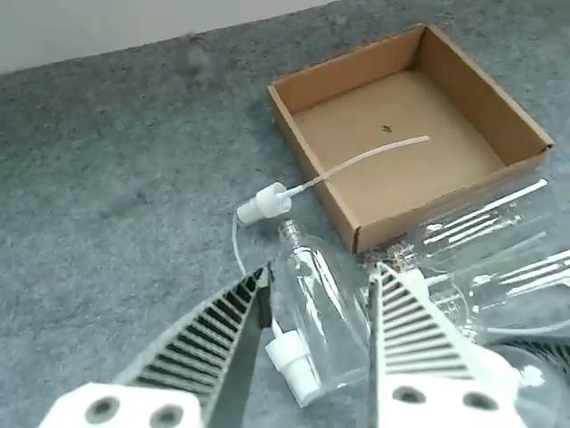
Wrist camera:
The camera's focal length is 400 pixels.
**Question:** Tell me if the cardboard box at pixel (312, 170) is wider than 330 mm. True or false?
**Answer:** false

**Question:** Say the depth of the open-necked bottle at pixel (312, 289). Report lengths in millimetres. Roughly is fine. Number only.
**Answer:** 281

